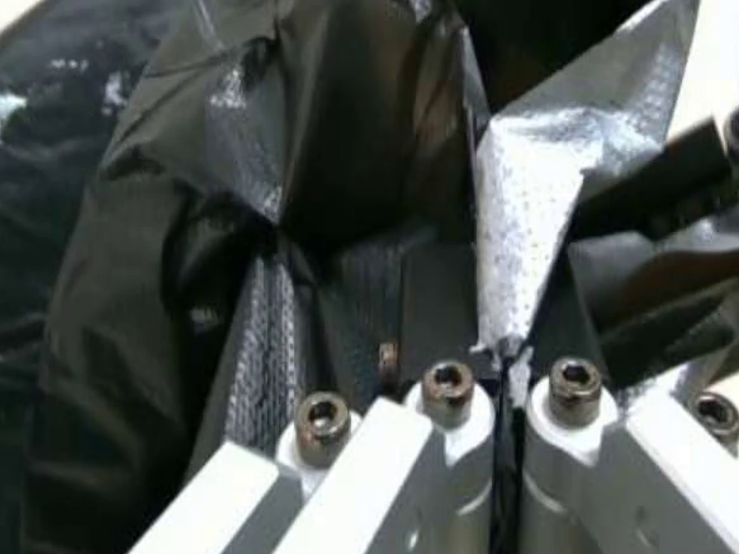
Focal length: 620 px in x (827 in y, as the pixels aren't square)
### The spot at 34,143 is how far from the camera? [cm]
18.5 cm.

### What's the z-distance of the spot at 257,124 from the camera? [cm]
14.9 cm.

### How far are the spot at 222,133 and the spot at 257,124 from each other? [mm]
9 mm.

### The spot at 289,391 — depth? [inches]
5.2 in.

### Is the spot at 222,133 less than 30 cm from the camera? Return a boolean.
True

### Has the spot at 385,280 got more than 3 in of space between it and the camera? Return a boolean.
True

